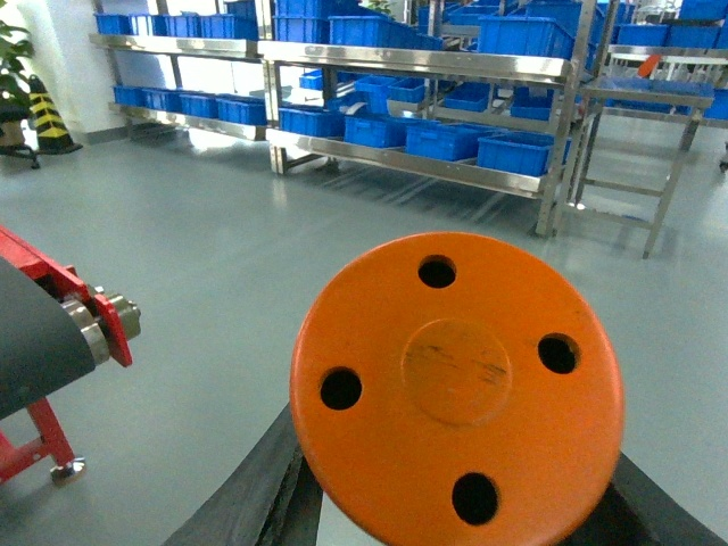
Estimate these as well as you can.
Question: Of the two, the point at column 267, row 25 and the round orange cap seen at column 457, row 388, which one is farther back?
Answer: It's the point at column 267, row 25.

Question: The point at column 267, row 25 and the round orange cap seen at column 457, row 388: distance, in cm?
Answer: roughly 326.6cm

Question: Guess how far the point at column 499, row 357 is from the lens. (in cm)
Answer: 6.5cm from the camera.

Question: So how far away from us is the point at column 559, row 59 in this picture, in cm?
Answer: The point at column 559, row 59 sits about 197.3cm away.

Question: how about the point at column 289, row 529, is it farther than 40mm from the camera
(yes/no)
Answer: yes

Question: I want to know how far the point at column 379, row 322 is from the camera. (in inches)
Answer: About 2.6in.

